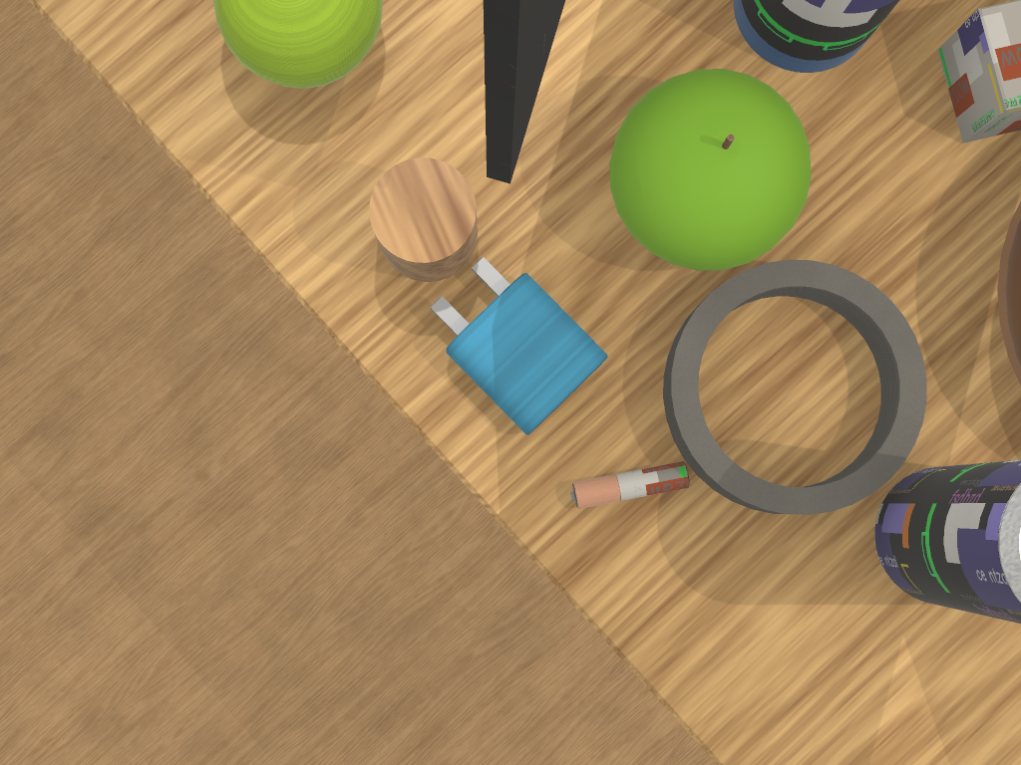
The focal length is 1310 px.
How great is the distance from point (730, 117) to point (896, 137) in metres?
0.105

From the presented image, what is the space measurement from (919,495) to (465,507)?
0.914 meters

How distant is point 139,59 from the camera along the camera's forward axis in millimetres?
525

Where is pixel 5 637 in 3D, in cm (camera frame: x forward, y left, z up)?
(133.8, 51.5, -26.1)

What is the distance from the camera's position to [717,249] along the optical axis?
0.469 metres

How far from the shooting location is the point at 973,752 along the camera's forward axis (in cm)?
50.4

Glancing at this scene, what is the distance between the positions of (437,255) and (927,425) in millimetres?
204

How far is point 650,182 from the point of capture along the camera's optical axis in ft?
1.519

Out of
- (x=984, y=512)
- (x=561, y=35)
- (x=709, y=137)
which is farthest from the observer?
(x=561, y=35)

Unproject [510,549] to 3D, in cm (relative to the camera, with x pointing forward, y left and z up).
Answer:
(135.3, -0.1, -17.2)

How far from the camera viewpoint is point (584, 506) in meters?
0.503

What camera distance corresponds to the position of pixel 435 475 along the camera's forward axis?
135.9 centimetres

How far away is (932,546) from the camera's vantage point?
440mm

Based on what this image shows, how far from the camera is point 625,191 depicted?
1.555 feet

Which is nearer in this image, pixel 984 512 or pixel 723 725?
pixel 984 512

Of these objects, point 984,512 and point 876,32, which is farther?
point 876,32

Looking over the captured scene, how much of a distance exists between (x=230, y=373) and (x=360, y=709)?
37.2 centimetres
